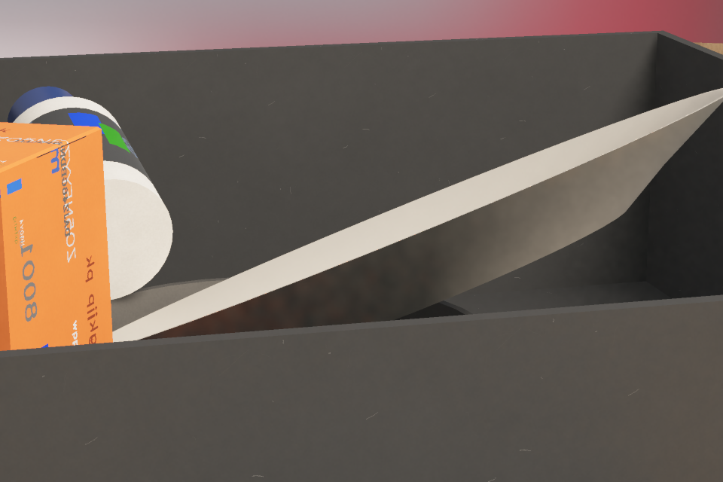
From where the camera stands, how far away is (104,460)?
0.558m

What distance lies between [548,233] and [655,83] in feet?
1.170

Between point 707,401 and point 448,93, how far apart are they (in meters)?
0.399

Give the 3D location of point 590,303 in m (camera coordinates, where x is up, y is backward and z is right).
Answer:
(-0.028, -1.001, 0.103)

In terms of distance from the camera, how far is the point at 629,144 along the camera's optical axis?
2.126 ft

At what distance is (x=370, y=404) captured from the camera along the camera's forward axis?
57.5cm

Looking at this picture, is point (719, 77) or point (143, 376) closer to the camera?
point (143, 376)

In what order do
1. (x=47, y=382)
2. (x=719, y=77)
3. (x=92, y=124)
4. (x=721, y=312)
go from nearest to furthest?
(x=47, y=382) → (x=721, y=312) → (x=92, y=124) → (x=719, y=77)

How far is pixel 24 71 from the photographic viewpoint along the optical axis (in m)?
0.927

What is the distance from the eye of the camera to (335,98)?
0.969 m

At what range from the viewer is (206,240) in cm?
96.9

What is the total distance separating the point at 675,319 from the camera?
595 mm

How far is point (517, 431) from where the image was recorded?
0.590m

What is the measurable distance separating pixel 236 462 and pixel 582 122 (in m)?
0.470

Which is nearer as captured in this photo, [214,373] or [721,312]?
[214,373]

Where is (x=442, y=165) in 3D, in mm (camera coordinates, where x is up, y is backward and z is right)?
(34, -992, 36)

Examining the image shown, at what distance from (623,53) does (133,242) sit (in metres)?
0.297

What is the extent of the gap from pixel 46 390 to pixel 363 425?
0.084 m

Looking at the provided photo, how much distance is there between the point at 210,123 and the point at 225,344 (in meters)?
0.405

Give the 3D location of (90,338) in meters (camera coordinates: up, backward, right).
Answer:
(-0.028, -0.635, -0.077)

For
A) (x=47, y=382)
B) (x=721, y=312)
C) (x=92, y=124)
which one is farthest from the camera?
(x=92, y=124)

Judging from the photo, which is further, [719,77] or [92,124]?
[719,77]

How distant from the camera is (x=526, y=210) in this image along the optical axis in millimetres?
645
